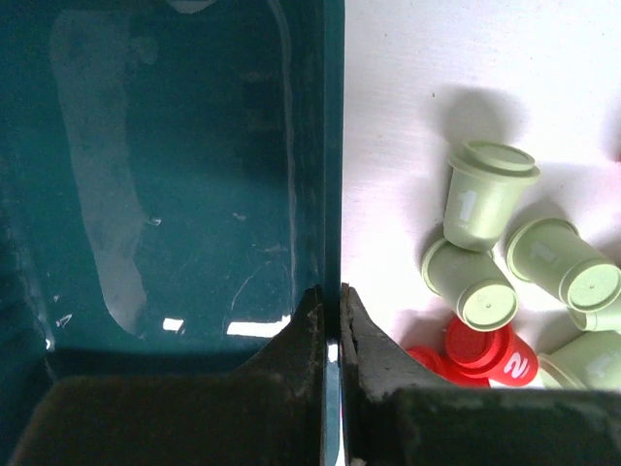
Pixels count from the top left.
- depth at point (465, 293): 15.8 centimetres
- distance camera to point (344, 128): 17.0 centimetres
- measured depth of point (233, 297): 19.5 centimetres
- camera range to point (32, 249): 18.3 centimetres
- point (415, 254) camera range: 19.3 centimetres
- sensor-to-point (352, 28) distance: 15.6 centimetres
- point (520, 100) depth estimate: 16.9 centimetres
